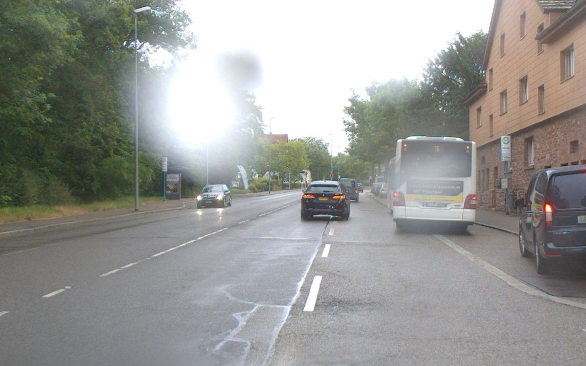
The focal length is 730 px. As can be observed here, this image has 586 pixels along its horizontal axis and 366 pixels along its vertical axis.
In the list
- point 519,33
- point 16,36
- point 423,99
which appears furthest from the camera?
point 423,99

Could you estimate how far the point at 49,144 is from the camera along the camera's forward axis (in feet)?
118

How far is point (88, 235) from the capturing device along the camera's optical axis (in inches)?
820

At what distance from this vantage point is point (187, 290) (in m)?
10.0

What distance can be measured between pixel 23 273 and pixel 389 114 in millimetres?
41287

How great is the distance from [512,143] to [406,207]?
14192 mm

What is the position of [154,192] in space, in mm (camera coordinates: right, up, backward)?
(-12880, -830, -69160)

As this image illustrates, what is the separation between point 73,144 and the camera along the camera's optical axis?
142 ft

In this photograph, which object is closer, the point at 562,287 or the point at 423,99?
the point at 562,287

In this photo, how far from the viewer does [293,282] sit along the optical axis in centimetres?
1098

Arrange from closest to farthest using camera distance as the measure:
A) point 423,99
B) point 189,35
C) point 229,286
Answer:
point 229,286 → point 423,99 → point 189,35

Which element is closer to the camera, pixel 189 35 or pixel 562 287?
pixel 562 287

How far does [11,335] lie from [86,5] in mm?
29495

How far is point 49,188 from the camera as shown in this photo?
1504 inches

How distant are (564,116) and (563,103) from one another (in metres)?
0.87

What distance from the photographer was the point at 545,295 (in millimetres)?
10144

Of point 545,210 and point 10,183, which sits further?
point 10,183

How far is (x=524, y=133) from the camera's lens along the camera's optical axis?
32.4 meters

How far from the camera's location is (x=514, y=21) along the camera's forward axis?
33.2m

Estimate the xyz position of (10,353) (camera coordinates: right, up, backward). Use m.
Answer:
(-2.47, -1.42, -6.56)

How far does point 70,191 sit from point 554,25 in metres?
26.3

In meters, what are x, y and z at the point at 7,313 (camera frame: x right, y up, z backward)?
(-3.10, -1.36, -8.15)

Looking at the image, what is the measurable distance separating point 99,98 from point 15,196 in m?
9.28
